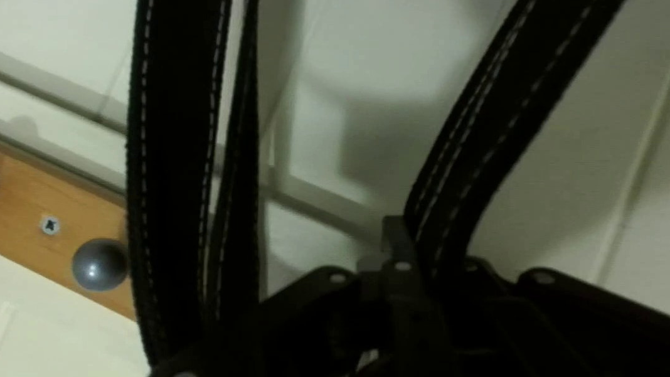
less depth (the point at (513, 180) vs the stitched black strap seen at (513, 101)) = stitched black strap seen at (513, 101)
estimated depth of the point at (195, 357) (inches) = 3.5
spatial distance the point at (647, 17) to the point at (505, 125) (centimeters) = 15.9
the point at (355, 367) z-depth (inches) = 4.9
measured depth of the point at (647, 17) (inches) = 8.5
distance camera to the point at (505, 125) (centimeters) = 11.2
